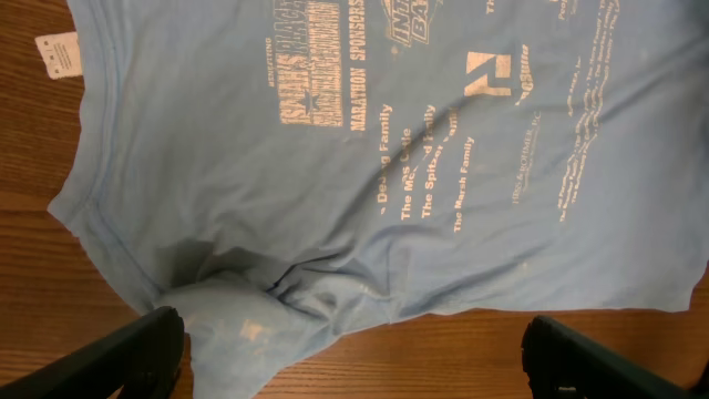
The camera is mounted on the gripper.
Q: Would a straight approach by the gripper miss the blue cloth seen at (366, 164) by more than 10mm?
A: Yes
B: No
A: A: Yes
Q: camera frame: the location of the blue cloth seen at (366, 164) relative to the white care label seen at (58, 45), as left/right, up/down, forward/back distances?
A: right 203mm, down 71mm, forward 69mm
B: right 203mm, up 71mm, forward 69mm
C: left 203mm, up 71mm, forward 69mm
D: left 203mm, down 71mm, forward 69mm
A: A: right 203mm, down 71mm, forward 69mm
